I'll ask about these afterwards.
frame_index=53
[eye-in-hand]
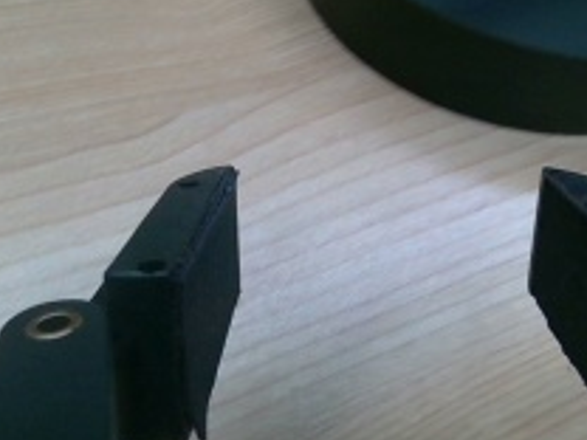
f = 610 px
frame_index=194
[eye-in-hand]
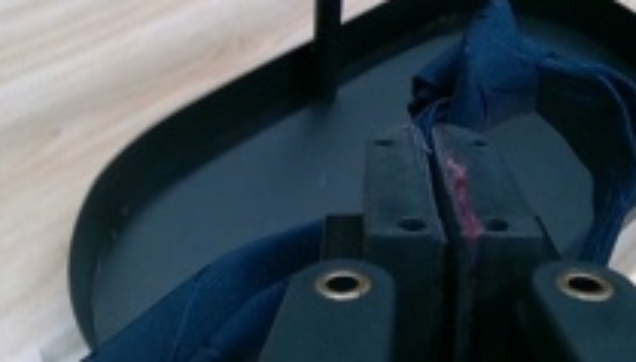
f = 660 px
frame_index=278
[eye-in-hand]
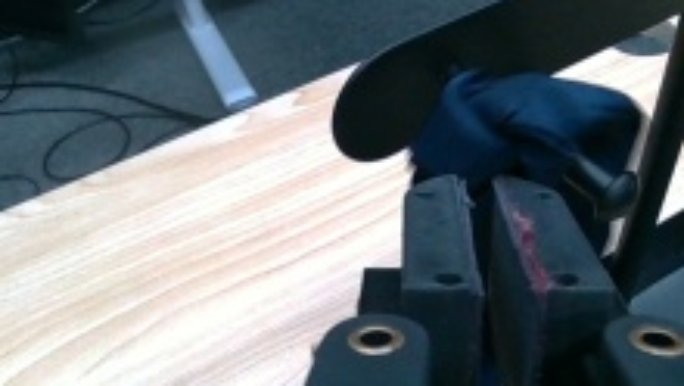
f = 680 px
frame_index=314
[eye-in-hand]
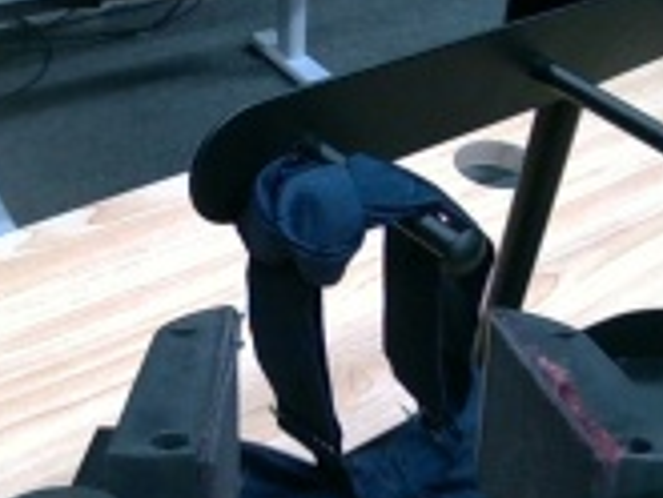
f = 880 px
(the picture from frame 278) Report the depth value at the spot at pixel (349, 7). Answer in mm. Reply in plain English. 1667 mm from the camera.
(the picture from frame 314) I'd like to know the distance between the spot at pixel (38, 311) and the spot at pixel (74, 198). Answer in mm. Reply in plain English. I'd say 1180 mm.
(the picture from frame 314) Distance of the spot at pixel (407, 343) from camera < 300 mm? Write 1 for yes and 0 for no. 1
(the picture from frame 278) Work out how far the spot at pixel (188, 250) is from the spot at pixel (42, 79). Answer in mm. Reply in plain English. Approximately 1435 mm.
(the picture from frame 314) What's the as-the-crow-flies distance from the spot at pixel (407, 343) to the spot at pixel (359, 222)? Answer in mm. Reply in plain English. Approximately 35 mm.
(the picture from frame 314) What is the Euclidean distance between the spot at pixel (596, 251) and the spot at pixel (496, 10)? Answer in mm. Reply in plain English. Approximately 1949 mm.
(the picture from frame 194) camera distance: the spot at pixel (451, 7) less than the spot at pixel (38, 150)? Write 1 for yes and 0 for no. 0
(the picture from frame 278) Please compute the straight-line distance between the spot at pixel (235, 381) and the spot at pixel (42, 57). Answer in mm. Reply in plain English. Roughly 1593 mm.
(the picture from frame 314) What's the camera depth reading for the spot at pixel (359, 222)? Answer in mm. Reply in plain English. That's 146 mm.
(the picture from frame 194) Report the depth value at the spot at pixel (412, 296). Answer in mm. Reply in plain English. Its depth is about 80 mm.
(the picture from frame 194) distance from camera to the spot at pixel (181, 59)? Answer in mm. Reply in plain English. Looks like 346 mm.
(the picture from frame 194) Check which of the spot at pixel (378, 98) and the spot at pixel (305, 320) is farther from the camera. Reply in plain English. The spot at pixel (378, 98) is further.
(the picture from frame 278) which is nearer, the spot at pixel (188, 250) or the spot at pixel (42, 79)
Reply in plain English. The spot at pixel (188, 250) is the nearer one.
